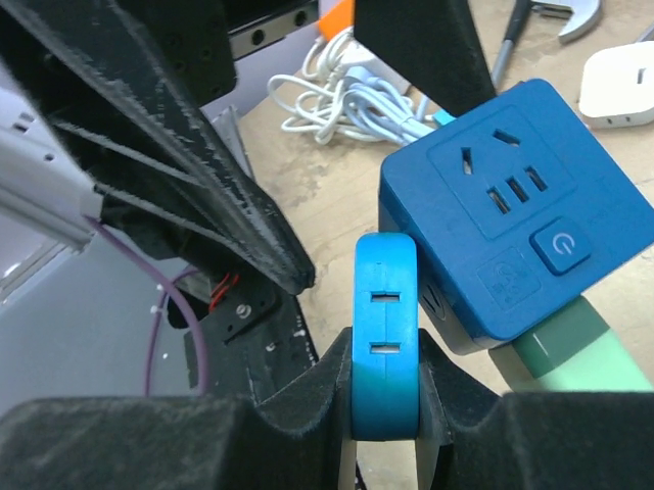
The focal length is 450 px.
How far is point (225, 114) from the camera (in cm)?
66.6
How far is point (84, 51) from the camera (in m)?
0.087
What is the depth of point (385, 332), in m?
0.108
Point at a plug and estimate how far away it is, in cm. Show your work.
Location: (523, 213)
Opposite edges: (448, 124), (567, 302)
Size in pixels = √((567 - 448)² + (302 - 124)²) = 214 px
Physical size ≈ 5.8 cm
Depth = focal length · physical size / size in pixels = 450 · 5.8 / 214 = 12.2 cm
